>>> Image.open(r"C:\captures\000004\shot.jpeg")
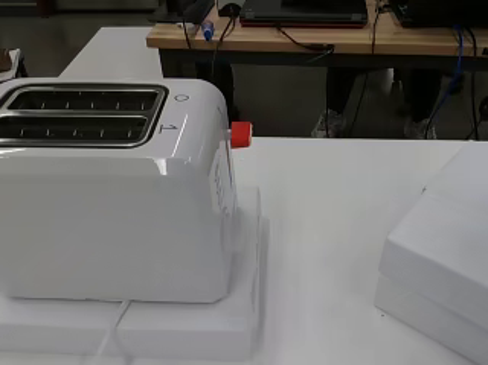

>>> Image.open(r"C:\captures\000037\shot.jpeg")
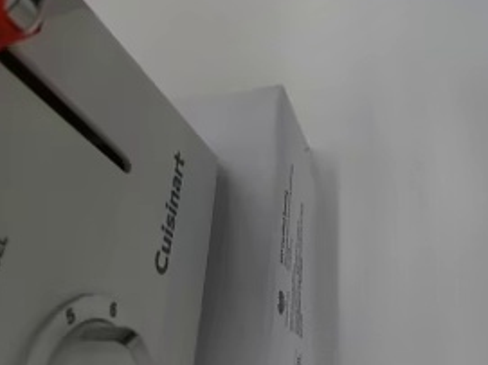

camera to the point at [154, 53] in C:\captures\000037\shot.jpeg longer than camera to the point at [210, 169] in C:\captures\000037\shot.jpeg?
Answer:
Yes
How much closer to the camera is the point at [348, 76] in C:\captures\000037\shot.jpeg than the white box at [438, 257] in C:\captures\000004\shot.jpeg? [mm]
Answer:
140 mm
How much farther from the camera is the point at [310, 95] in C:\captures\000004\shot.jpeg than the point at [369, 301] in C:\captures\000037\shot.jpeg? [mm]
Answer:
2185 mm
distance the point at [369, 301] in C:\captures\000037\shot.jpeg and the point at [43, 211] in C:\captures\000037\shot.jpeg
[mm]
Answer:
157 mm
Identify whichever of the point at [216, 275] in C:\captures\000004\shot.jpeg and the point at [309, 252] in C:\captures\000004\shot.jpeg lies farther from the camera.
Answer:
The point at [309, 252] in C:\captures\000004\shot.jpeg
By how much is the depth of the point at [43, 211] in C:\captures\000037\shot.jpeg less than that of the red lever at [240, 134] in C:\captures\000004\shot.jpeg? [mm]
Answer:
331 mm
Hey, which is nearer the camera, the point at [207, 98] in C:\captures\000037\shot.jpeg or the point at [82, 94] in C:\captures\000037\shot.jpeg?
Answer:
The point at [82, 94] in C:\captures\000037\shot.jpeg
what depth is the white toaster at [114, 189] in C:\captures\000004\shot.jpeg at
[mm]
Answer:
384 mm
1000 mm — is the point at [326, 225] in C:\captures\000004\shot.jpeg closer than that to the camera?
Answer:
Yes
